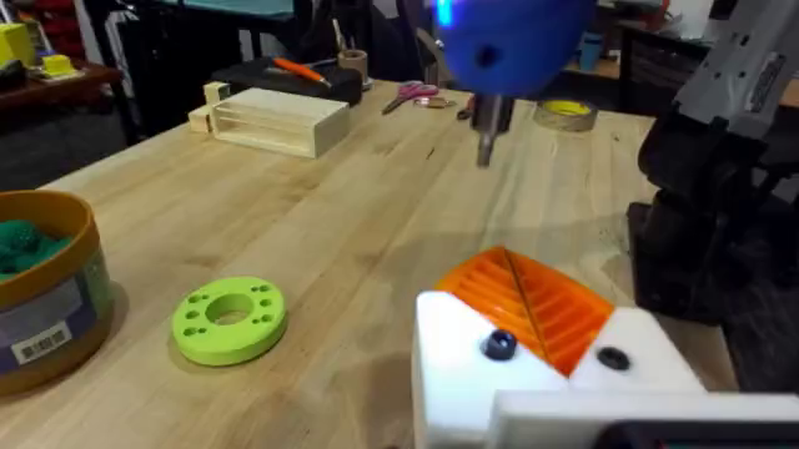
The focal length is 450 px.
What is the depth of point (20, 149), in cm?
259.0
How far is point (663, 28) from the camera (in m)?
1.841
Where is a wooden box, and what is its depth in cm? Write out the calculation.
Location: (272, 120)
Edge pixels: (212, 110), (346, 133)
Apparent size = √((346 − 212)² + (133 − 110)²) = 136 px
Actual size ≈ 21.1 cm
Distance = focal length × actual size / apparent size = 450 × 21.1 / 136 = 69.8 cm
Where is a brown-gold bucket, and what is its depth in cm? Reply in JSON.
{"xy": [56, 303], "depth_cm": 30.5}
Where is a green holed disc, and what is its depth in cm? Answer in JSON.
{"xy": [229, 318], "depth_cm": 38.5}
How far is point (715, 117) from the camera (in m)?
0.365
